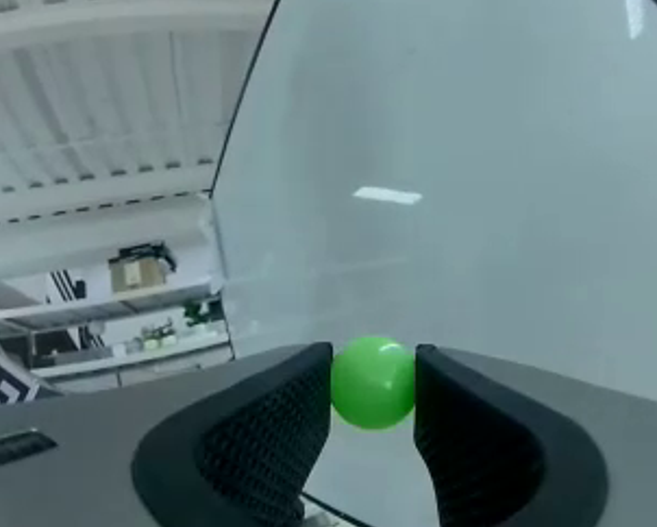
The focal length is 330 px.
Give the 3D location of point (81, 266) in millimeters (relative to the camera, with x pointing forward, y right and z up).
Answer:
(3167, -2577, -151)

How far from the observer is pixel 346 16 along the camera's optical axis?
0.374 metres

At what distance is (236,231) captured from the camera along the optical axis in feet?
3.137

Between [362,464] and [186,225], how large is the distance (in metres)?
3.413

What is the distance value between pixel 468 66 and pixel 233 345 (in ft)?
3.800

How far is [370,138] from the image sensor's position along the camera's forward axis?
15.17 inches

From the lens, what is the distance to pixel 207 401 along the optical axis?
77 mm

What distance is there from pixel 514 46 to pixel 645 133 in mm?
128

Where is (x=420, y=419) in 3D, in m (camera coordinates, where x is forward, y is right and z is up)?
(0.108, 0.029, -0.053)

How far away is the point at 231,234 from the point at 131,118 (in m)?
2.108

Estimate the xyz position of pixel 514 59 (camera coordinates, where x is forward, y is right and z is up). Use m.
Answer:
(0.206, 0.152, 0.162)

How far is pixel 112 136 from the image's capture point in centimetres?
241.3

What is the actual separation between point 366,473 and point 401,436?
16.6 cm

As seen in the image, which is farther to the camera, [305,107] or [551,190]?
[305,107]

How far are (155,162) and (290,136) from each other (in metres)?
2.909

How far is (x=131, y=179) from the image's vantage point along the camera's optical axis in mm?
3009

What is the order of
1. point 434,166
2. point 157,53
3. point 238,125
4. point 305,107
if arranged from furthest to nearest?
point 157,53 > point 238,125 > point 305,107 > point 434,166

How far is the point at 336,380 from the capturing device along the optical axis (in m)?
0.114

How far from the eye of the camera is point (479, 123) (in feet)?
0.826

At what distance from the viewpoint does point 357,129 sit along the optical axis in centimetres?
40.3

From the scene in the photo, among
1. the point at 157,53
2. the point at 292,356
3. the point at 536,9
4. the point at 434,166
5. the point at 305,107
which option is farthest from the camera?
the point at 157,53

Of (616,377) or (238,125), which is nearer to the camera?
(616,377)

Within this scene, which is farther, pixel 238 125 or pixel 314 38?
pixel 238 125
